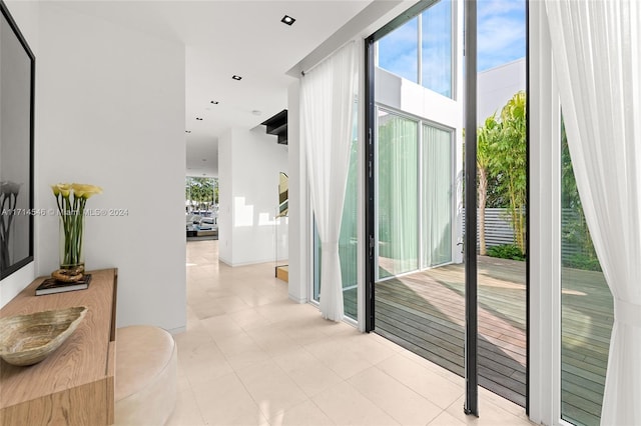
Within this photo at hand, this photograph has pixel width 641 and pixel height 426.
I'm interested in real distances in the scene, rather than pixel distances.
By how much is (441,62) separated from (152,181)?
426cm

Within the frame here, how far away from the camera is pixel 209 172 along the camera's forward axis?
40.8 feet

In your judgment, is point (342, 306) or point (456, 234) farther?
point (456, 234)

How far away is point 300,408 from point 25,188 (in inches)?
89.8

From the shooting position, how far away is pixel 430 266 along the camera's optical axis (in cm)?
484

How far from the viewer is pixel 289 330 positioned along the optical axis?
2863mm

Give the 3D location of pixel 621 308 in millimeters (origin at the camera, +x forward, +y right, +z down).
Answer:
(1248, 1305, 415)

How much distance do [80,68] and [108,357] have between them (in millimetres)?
2471

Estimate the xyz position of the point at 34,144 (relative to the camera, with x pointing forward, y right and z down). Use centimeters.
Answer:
(216, -215, -52)

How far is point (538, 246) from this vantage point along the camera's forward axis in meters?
1.60

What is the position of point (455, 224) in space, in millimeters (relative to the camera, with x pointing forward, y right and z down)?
(5004, 2343, 200)

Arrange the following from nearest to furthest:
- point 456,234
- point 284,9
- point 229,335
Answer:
point 284,9 < point 229,335 < point 456,234

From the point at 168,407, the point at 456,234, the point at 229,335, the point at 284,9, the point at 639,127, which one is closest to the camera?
the point at 639,127

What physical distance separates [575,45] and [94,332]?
2.59 meters

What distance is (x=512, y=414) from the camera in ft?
5.58

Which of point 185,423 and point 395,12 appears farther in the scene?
point 395,12

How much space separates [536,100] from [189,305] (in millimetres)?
3892

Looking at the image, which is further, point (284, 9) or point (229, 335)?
point (229, 335)

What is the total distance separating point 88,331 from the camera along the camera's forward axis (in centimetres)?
130

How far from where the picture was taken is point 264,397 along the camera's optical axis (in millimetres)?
1876

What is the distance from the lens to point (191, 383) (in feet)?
6.62

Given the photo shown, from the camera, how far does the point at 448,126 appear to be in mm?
4957

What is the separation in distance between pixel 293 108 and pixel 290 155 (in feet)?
2.00
